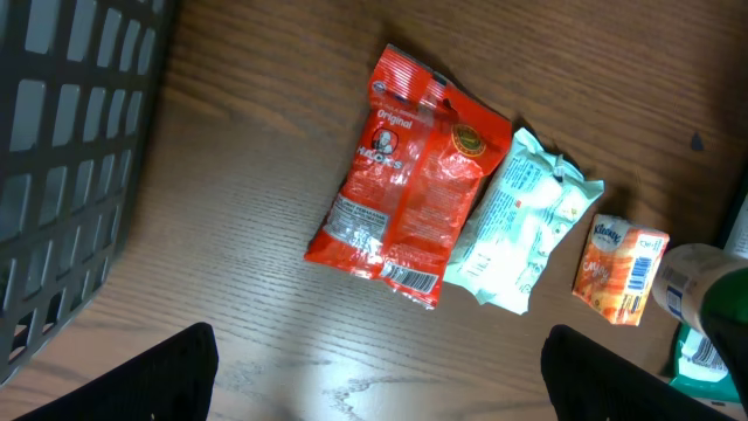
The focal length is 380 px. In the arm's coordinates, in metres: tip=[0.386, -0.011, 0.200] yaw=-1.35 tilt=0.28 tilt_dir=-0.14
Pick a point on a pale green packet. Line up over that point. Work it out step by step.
Pale green packet: at (539, 199)
Spot straight below the gripper: (349, 210)
Gap right in the image ≈ 0.142 m
Gap up in the image ≈ 0.006 m
Image right, in the arm's axes = (cos(yaw), sin(yaw)) = (cos(-1.35), sin(-1.35)) = (0.219, -0.976)
Image up, in the arm's axes = (-sin(yaw), cos(yaw)) = (0.976, 0.219)
Move = gap right · image right + gap up · image up = 0.142 · (0.219, -0.976) + 0.006 · (0.976, 0.219) = (0.037, -0.137) m
Target = tip + move = (0.386, -0.011) + (0.037, -0.137) = (0.423, -0.148) m
Distance to move = √(0.037² + (-0.137)²) = 0.142 m
Lined up already (within 0.02 m)? 0.142 ≥ 0.02, so no
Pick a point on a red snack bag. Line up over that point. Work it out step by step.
Red snack bag: at (435, 140)
Spot straight below the gripper: (349, 210)
Gap right in the image ≈ 0.058 m
Gap up in the image ≈ 0.048 m
Image right, in the arm's axes = (cos(yaw), sin(yaw)) = (cos(-1.35), sin(-1.35)) = (0.219, -0.976)
Image up, in the arm's axes = (-sin(yaw), cos(yaw)) = (0.976, 0.219)
Move = gap right · image right + gap up · image up = 0.058 · (0.219, -0.976) + 0.048 · (0.976, 0.219) = (0.060, -0.046) m
Target = tip + move = (0.386, -0.011) + (0.060, -0.046) = (0.446, -0.057) m
Distance to move = √(0.060² + (-0.046)²) = 0.076 m
Lined up already (within 0.02 m)? 0.076 ≥ 0.02, so no
